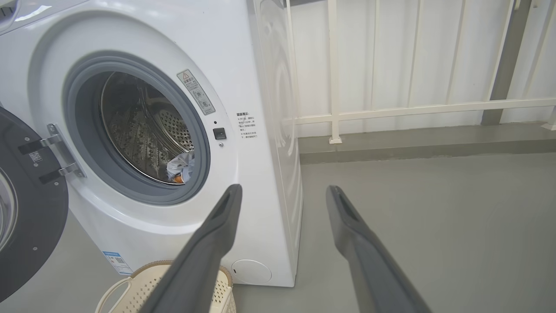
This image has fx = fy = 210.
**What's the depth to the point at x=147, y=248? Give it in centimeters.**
55.3 centimeters.

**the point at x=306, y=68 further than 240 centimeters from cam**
No.

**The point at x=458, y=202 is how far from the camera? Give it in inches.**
29.0 inches.

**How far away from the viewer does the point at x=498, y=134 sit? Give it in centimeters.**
103.7 centimeters.

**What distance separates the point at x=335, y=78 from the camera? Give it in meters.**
1.012 meters.

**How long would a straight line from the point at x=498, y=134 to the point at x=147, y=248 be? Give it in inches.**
63.6 inches.

